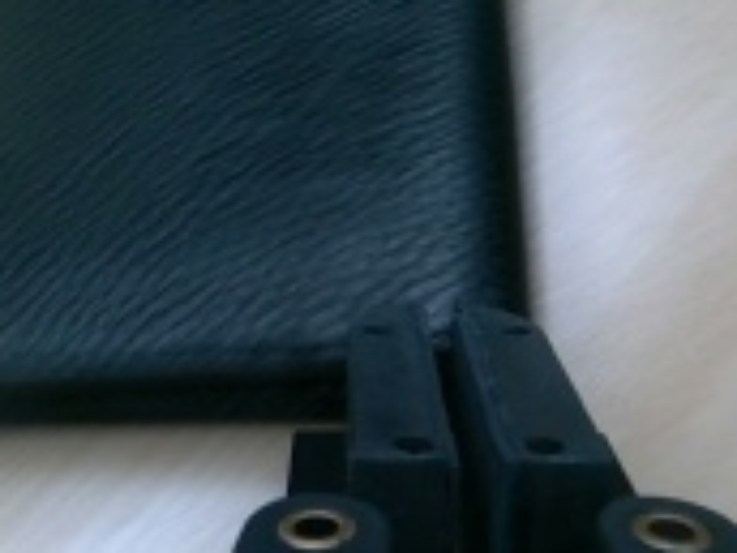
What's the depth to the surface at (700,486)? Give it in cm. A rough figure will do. 11 cm
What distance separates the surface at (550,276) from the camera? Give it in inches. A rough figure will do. 5 in
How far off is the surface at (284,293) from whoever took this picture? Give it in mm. 113 mm
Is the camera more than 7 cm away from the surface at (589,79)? yes
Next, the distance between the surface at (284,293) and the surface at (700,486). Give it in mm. 57 mm
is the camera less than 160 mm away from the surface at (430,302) yes
